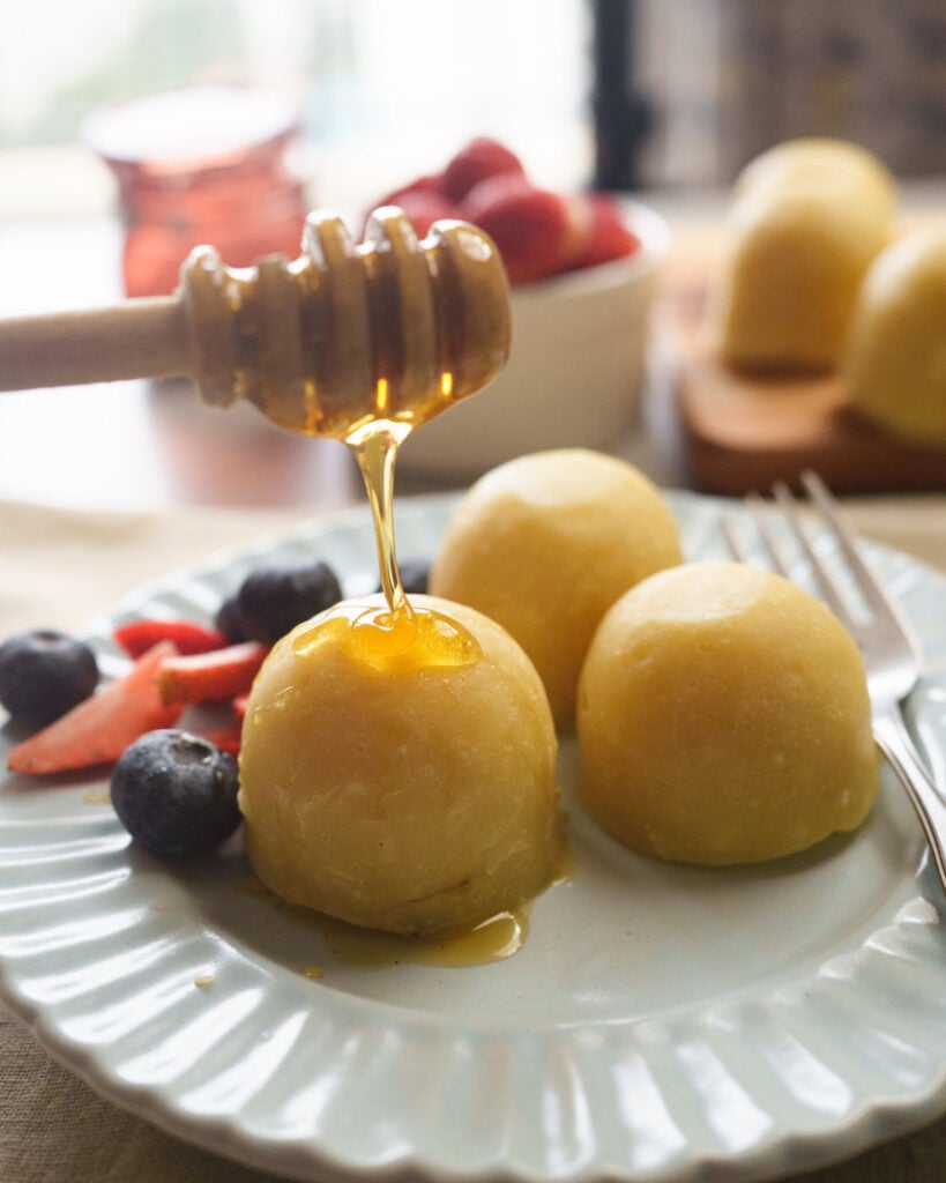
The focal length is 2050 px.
Is pixel 126,155 in front of the round dumpling at 401,769, as seen from the camera? Format: JSON
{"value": false}
How far apart, point to point, are the sliced strawberry at 101,722 and the blueberry at 177,793 (millimeters)? Format: JSON
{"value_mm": 32}
How far does the camera sit from the blueberry at 177,793 (millimeters)? Format: JSON
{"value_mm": 298}
Does the sliced strawberry at 101,722 sit beyond the 800 mm mark from the camera? Format: JSON
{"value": false}
How far does pixel 627,756 lie from the point of view of this shot (millimeters)? Format: JSON
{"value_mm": 308}
